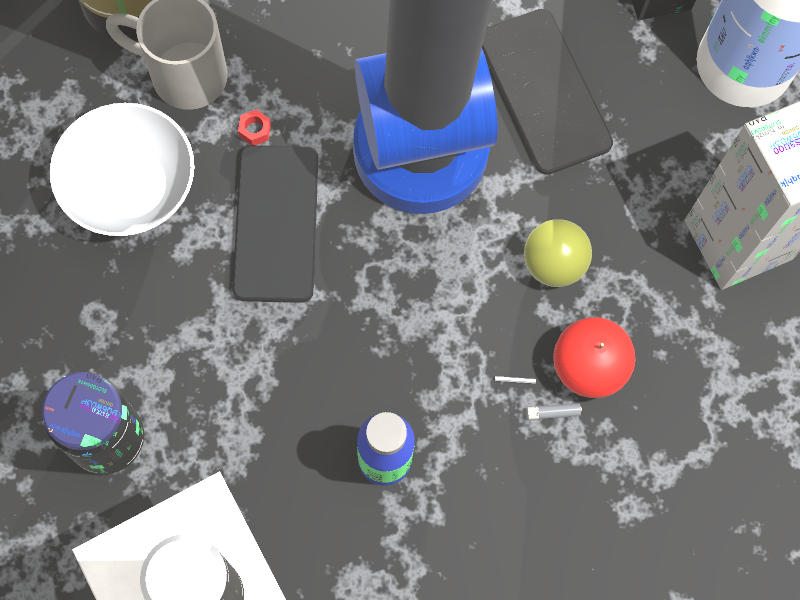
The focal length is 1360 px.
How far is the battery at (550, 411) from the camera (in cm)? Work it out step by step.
Real size ≈ 4.5 cm
Edge pixels: (527, 413), (581, 409)
Size in the image = √((581 - 527)² + (413 - 409)²) = 54 px
Distance from the camera = focal length × real size / size in the image = 1360 × 4.5 / 54 = 113.3 cm
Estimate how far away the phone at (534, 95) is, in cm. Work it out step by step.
Real size ≈ 7.2 cm
Edge pixels: (509, 107), (580, 74)
Size in the image = √((580 - 509)² + (107 - 74)²) = 78 px
Distance from the camera = focal length × real size / size in the image = 1360 × 7.2 / 78 = 125.5 cm
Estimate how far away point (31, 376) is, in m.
1.131
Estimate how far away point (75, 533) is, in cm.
109.3
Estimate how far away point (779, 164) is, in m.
0.982
